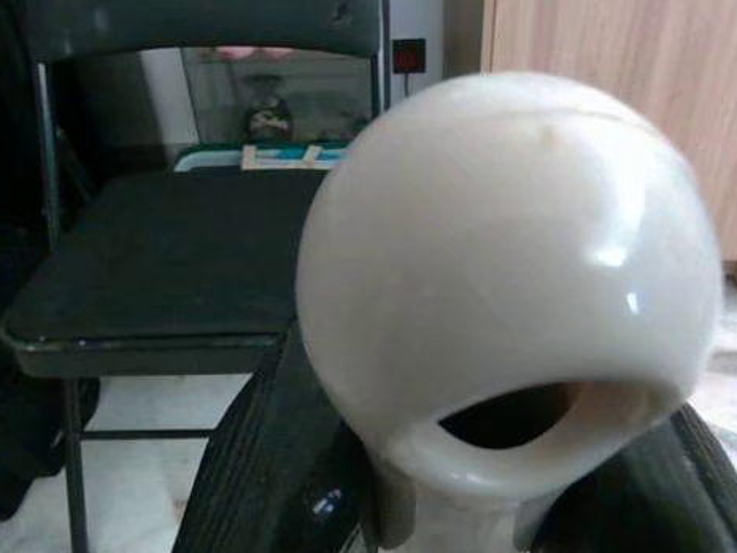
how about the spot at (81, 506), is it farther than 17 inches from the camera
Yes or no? yes
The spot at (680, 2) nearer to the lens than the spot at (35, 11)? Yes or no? no
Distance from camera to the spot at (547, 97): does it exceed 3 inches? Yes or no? no
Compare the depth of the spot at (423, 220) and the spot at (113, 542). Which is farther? the spot at (113, 542)
